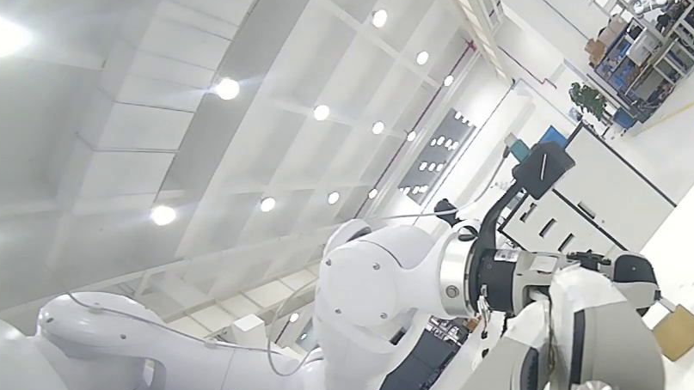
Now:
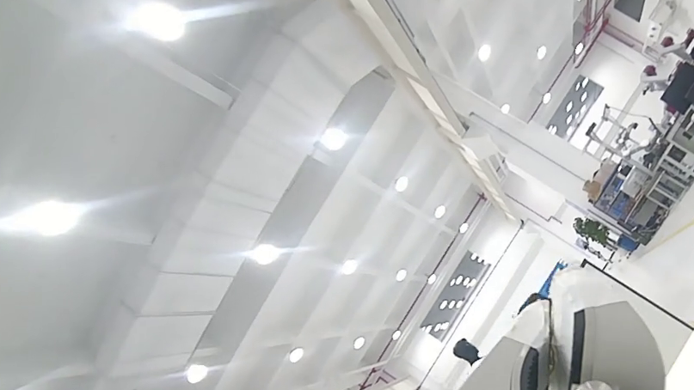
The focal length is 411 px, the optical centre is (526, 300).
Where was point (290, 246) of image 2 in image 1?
[254, 82]
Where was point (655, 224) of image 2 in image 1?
[657, 100]
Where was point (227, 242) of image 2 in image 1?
[185, 72]
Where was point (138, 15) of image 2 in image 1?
out of view
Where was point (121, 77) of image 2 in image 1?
out of view
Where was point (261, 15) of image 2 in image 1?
out of view
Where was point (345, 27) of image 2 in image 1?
out of view
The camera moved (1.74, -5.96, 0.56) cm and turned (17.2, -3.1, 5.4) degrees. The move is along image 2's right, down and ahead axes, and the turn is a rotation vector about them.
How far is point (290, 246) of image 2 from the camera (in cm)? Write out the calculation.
Same point in image 1: (254, 82)
Lens distortion: too large to triangulate
Depth by eye: about 413.0 cm
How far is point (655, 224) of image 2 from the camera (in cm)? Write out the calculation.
Same point in image 1: (657, 100)
Lens distortion: small
Corrected for the turn = (657, 100) rotated by (-17.2, 3.1, -5.4) degrees = (656, 223)
Shift in x = 656 - 655 = 1 px, too small to triangulate
Depth by eye: about 657.7 cm
